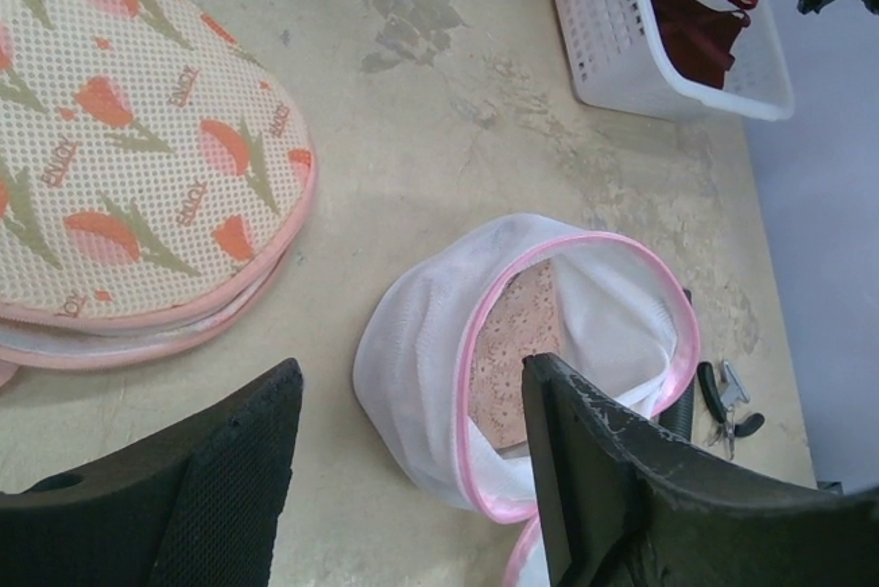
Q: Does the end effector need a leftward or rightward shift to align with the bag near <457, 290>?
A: right
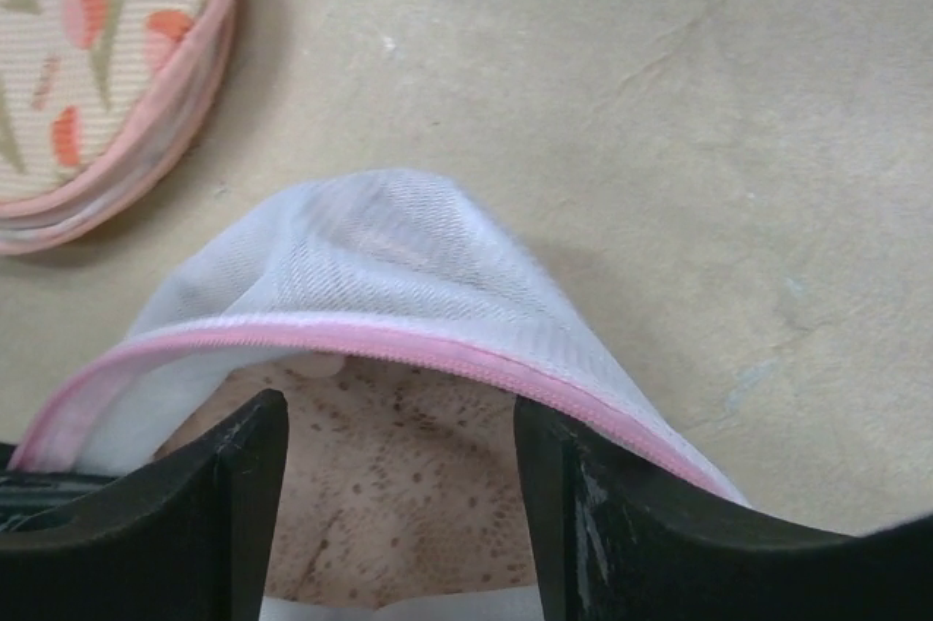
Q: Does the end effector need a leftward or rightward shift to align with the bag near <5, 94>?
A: left
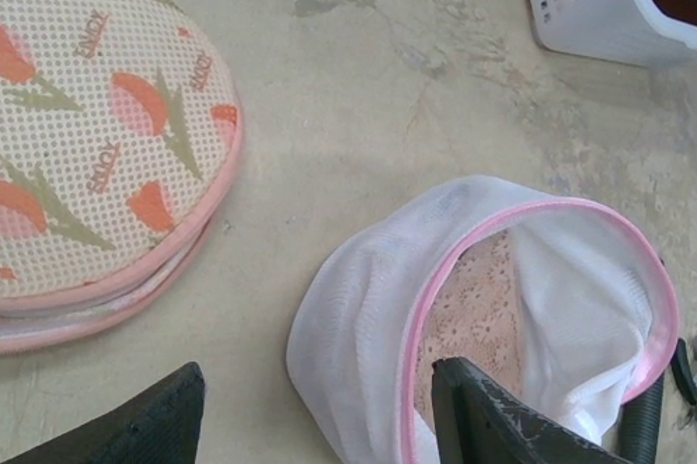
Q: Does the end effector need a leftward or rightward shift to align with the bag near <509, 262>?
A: right
